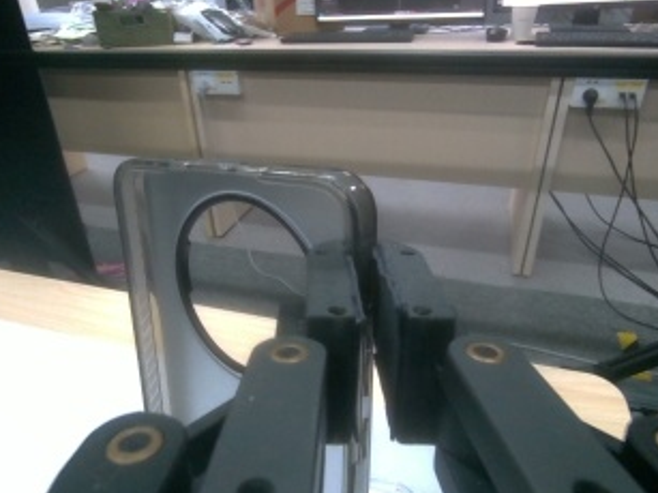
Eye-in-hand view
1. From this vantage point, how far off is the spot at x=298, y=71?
I'd estimate 1.524m.
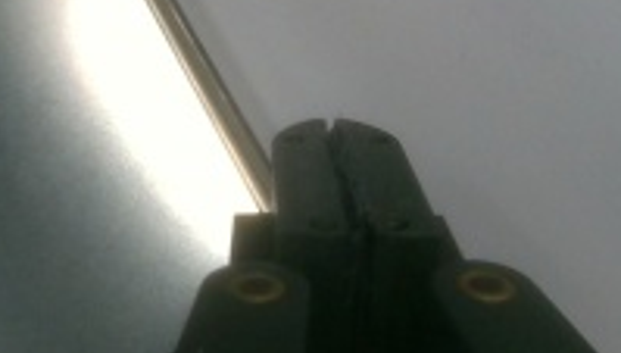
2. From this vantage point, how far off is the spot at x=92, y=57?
I'd estimate 0.134m.
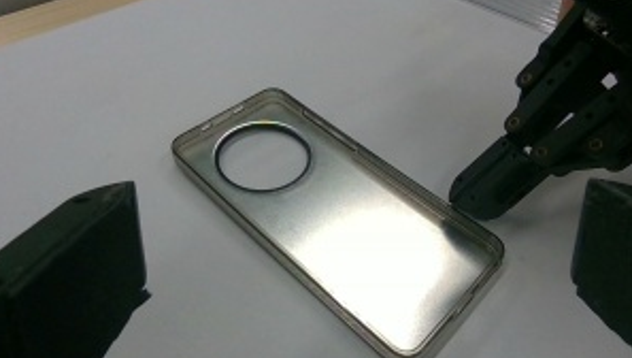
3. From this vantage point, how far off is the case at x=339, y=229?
I'd estimate 0.232m.
